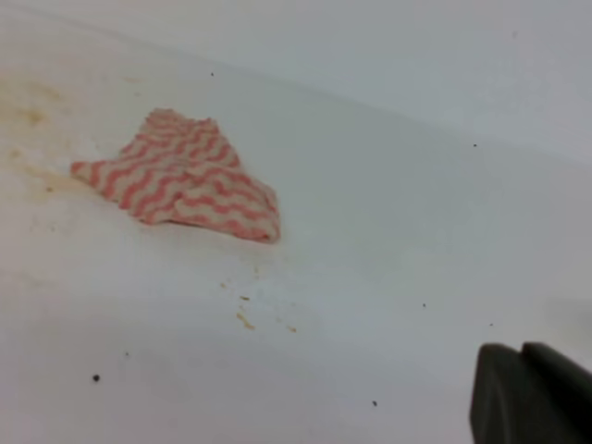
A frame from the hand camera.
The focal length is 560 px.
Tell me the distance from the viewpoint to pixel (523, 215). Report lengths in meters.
About 0.549 m

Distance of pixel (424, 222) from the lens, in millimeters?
About 485 mm

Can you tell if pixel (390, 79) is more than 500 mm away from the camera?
Yes

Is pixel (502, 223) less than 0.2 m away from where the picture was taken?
No

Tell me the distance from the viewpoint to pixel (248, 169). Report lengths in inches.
About 18.5 in

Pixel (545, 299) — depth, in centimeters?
About 45.0 cm

